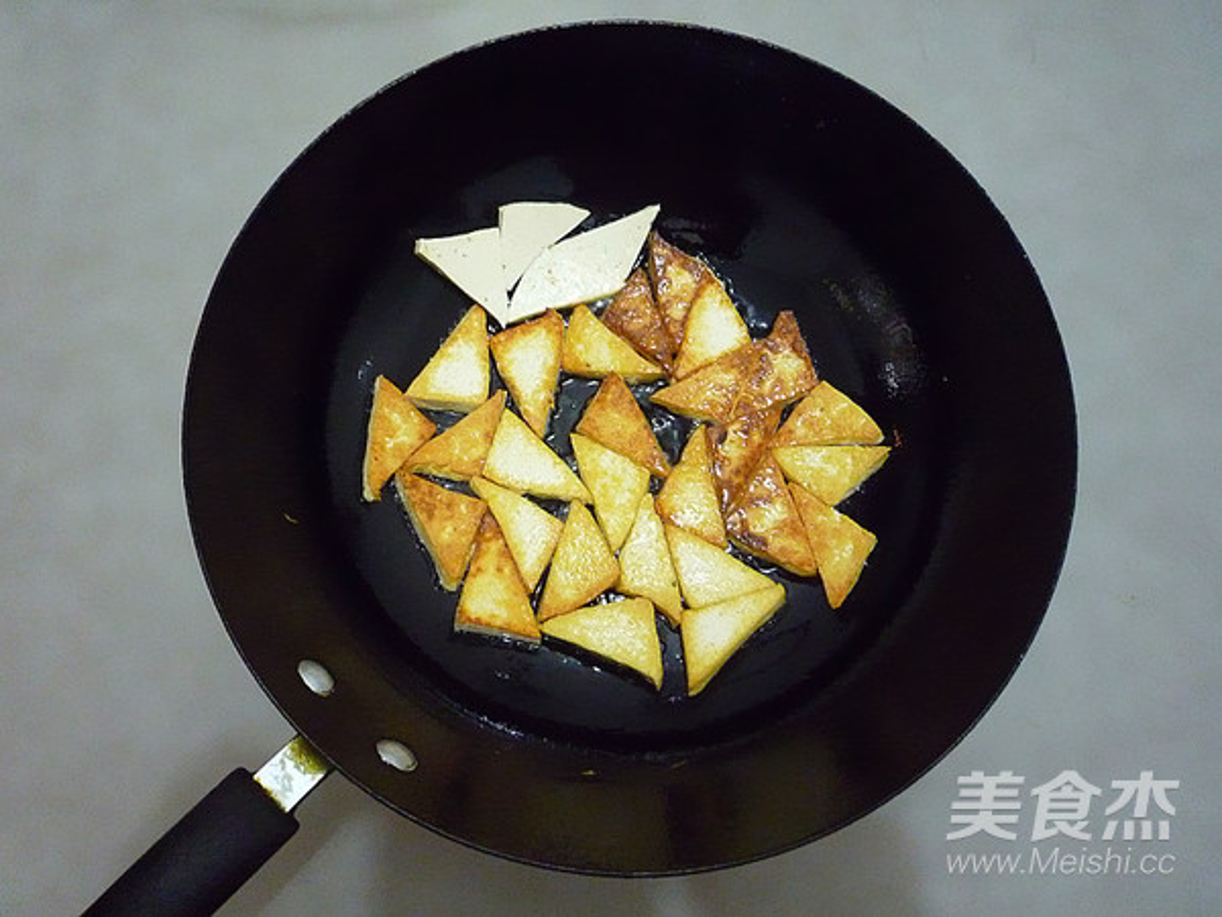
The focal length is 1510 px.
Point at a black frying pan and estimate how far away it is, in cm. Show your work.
Pixel: (779, 249)
Opposite edges: (186, 445), (1072, 451)
Size in the image = √((1072 − 186)² + (451 − 445)²) = 886 px
Physical size ≈ 30.8 cm
Depth = focal length × physical size / size in the image = 1510 × 30.8 / 886 = 52.5 cm
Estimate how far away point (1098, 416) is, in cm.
56.0
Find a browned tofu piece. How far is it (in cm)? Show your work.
Pixel: (390, 437)
Opposite edges: (371, 502), (402, 392)
Size in the image = √((402 − 371)² + (502 − 392)²) = 114 px
Physical size ≈ 4.0 cm
Depth = focal length × physical size / size in the image = 1510 × 4.0 / 114 = 53.0 cm
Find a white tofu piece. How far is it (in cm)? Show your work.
Pixel: (583, 265)
Opposite edges: (510, 310), (658, 208)
Size in the image = √((658 − 510)² + (310 − 208)²) = 180 px
Physical size ≈ 6.5 cm
Depth = focal length × physical size / size in the image = 1510 × 6.5 / 180 = 54.5 cm
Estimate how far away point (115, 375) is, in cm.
55.6
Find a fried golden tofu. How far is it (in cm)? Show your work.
Pixel: (650, 563)
Opposite edges: (642, 498), (671, 622)
Size in the image = √((671 − 642)² + (622 − 498)²) = 127 px
Physical size ≈ 4.5 cm
Depth = focal length × physical size / size in the image = 1510 × 4.5 / 127 = 53.5 cm
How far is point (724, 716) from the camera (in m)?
0.53
